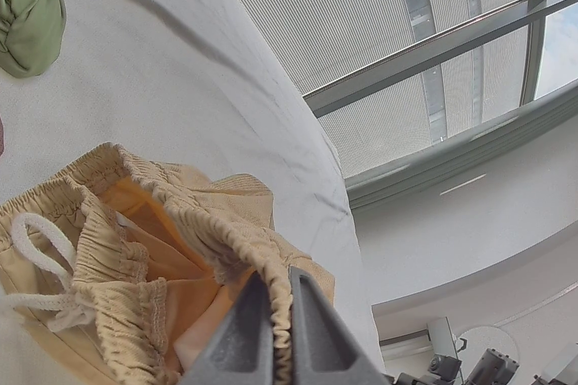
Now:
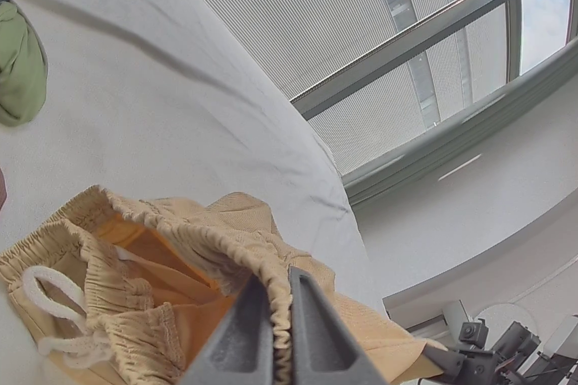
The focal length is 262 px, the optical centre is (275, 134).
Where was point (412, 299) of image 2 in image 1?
[400, 310]
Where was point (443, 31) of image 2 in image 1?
[462, 46]
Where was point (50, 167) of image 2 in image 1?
[55, 126]
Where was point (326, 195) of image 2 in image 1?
[329, 195]
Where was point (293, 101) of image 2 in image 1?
[305, 97]
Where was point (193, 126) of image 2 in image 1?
[207, 106]
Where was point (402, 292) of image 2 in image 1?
[391, 302]
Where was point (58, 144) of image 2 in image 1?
[66, 103]
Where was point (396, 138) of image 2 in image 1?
[404, 146]
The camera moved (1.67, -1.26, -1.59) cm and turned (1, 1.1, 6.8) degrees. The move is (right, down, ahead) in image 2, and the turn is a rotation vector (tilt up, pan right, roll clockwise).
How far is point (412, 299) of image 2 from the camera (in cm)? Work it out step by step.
In image 1: (400, 310)
Lens distortion: too large to triangulate
Depth by eye ≈ 191.4 cm
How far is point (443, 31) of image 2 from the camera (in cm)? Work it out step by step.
In image 1: (462, 46)
Lens distortion: too large to triangulate
Depth by eye ≈ 126.1 cm
